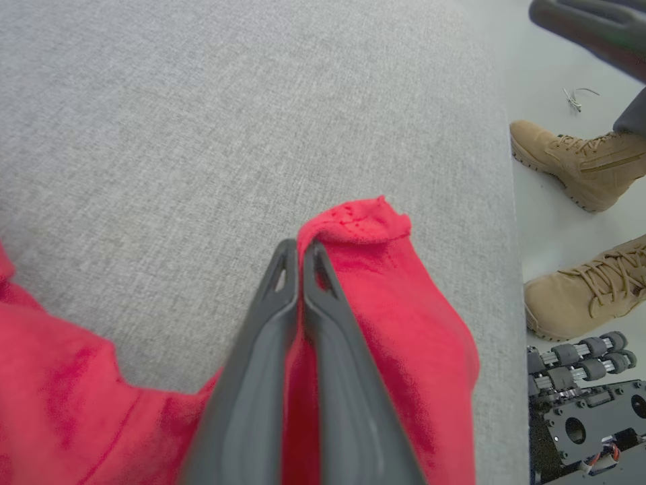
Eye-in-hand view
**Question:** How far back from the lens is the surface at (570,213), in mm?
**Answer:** 724 mm

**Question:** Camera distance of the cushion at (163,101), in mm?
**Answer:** 146 mm

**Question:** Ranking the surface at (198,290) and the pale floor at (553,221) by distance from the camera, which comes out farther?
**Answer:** the pale floor at (553,221)

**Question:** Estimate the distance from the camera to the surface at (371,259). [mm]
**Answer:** 116 mm

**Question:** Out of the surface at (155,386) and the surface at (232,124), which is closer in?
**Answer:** the surface at (155,386)

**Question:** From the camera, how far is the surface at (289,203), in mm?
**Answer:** 141 mm

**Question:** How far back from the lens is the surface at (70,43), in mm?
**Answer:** 150 mm

